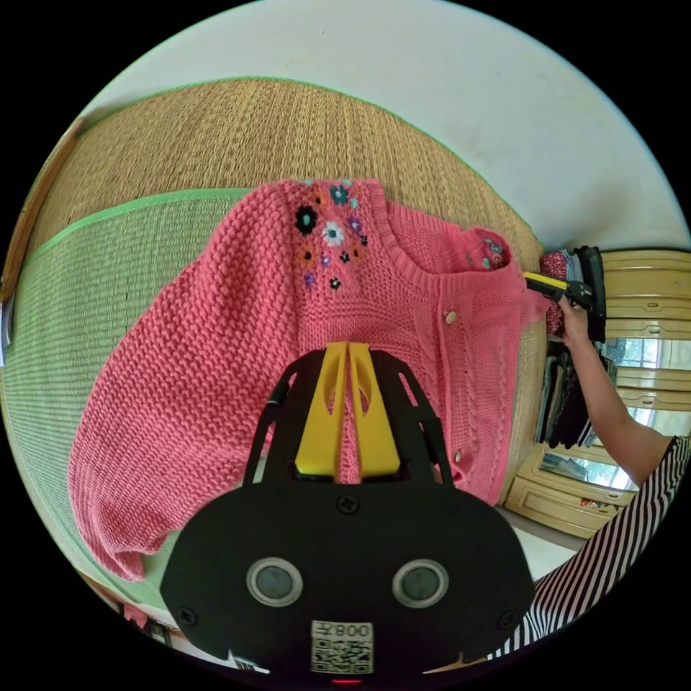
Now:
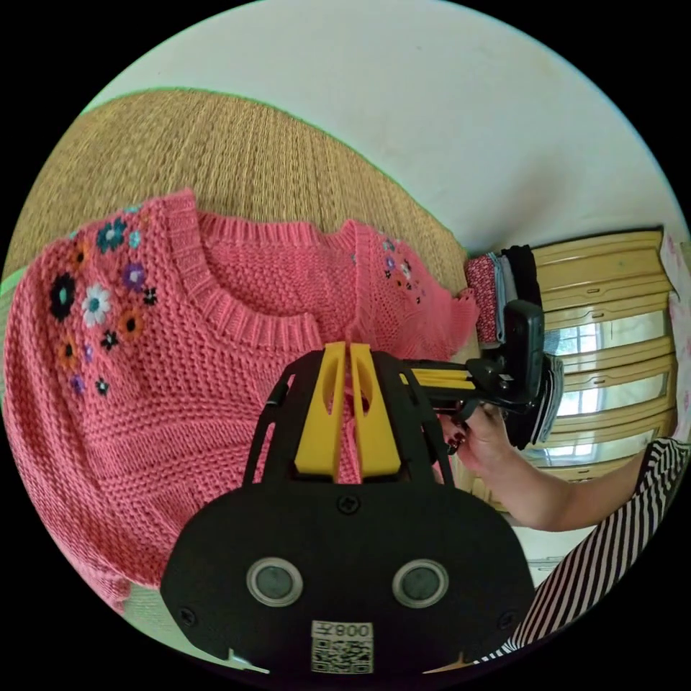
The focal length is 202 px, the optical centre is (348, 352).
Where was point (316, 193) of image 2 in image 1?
[435, 188]
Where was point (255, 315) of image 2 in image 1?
[417, 268]
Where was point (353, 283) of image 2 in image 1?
[463, 259]
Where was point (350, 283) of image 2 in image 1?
[462, 259]
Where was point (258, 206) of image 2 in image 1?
[405, 195]
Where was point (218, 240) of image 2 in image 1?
[393, 216]
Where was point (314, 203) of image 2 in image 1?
[435, 196]
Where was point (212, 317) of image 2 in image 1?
[396, 262]
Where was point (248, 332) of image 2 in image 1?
[412, 277]
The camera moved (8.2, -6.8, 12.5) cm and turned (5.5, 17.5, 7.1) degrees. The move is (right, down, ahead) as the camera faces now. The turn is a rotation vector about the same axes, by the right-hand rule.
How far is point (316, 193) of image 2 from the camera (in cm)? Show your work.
Match in image 1: (435, 188)
Lens distortion: too large to triangulate
Estimated depth ≈ 24.7 cm
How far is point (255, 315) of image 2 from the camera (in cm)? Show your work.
Match in image 1: (417, 268)
Lens distortion: too large to triangulate
Estimated depth ≈ 16.7 cm
